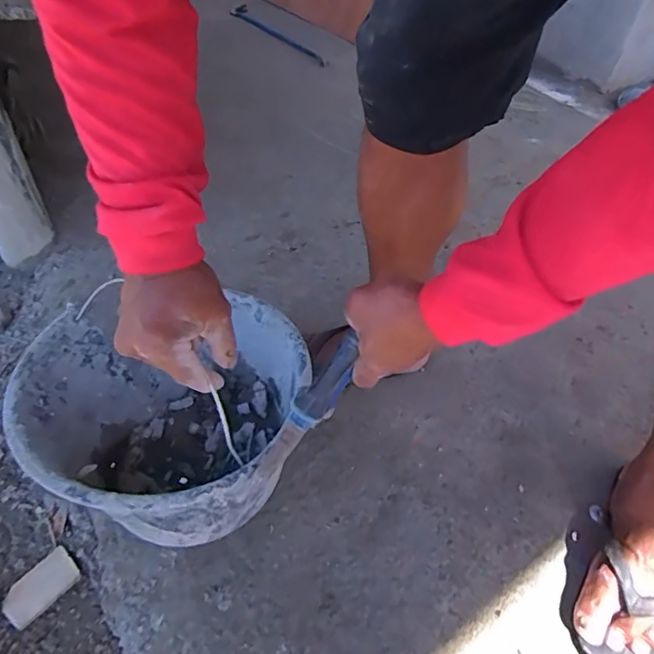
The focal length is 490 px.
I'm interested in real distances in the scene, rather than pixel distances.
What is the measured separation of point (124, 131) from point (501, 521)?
0.552 meters

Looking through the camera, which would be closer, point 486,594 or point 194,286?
point 194,286

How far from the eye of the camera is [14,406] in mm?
491

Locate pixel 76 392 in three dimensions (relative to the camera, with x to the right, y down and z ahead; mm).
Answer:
(-274, 69, 576)

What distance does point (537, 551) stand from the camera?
557mm

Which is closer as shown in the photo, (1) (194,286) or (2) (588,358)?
(1) (194,286)

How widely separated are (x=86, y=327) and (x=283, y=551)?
0.334 metres

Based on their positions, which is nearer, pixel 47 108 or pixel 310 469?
pixel 310 469

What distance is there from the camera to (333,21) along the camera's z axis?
6.209ft

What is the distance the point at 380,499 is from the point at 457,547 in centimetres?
9.9

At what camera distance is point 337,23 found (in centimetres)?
188.9

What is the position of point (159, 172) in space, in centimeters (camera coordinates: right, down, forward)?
(-11.0, -10.3, 32.7)

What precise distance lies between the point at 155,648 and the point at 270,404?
254 millimetres

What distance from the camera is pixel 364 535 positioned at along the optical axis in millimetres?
572

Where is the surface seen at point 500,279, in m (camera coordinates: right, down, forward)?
(0.109, -0.030, 0.299)

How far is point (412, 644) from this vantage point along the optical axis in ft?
1.646

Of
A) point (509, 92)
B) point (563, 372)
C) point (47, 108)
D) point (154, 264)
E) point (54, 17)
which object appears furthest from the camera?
point (47, 108)

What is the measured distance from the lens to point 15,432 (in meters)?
0.466

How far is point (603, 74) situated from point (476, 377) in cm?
150.6

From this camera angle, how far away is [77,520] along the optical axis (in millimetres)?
614

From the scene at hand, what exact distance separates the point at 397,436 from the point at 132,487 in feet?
1.051

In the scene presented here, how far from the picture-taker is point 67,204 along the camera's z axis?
3.234 ft

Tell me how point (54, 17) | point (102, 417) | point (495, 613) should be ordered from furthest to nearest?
point (102, 417) → point (495, 613) → point (54, 17)
